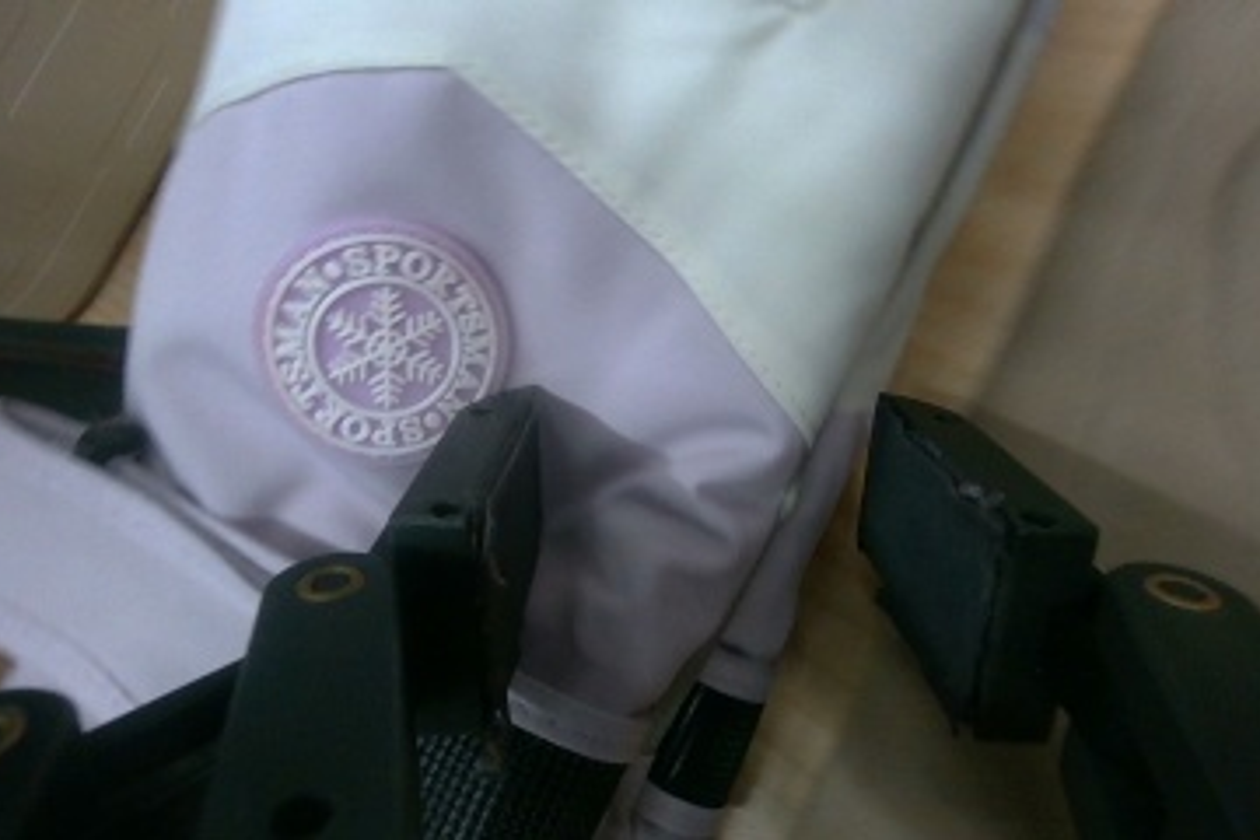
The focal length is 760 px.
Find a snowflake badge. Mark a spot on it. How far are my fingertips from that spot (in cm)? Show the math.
Where the fingertips would meet: at (688, 477), depth: about 11.2 cm
Snowflake badge: at (383, 344), depth: about 10.3 cm
Ahead = object depth - fingertip depth = 10.3 - 11.2 = -0.9 cm
Right of the fingertips: about -4.2 cm
Down from the fingertips: about -1.9 cm
Total distance = sqrt(ahead^2 + right^2 + down^2) = sqrt((-0.9)^2 + (-4.2)^2 + (-1.9)^2) = 4.7 cm
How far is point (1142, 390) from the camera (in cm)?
11.0
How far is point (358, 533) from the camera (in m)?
0.108
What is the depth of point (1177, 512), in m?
0.103
